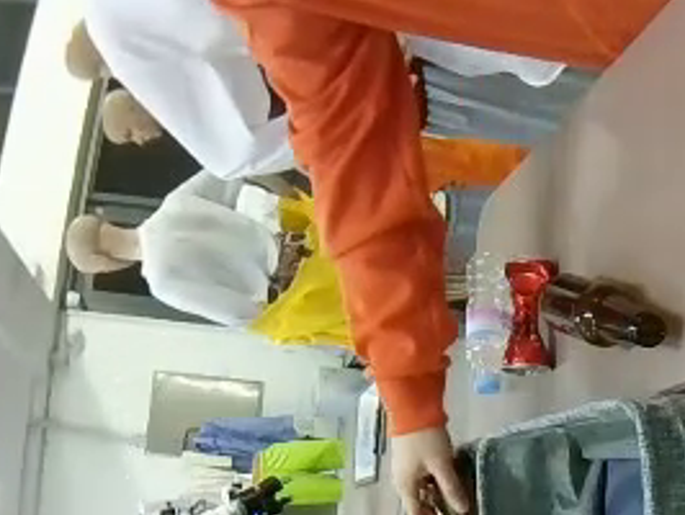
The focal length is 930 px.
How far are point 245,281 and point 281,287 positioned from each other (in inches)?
5.73

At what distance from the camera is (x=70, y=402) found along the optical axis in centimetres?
537.6

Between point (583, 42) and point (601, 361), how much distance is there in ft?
0.967

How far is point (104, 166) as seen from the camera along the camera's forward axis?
5553 millimetres

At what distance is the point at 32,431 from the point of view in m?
5.078

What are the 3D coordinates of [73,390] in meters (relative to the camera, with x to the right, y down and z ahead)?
(-1.615, 0.754, 5.392)

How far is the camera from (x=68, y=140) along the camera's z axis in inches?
204.71

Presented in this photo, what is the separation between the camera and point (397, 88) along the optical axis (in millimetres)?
904

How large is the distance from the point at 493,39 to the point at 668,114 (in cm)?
19.5

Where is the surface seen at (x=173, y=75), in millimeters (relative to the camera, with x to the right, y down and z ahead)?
(-224, -241, 1211)

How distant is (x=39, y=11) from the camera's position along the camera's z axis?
204.21 inches

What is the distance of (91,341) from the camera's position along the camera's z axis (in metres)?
5.476

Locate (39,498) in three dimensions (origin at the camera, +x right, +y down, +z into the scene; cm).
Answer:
(-181.2, 136.6, 520.6)

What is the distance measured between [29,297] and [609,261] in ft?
14.870

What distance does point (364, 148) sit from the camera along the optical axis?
90.0 centimetres

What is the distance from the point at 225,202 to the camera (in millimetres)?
2543
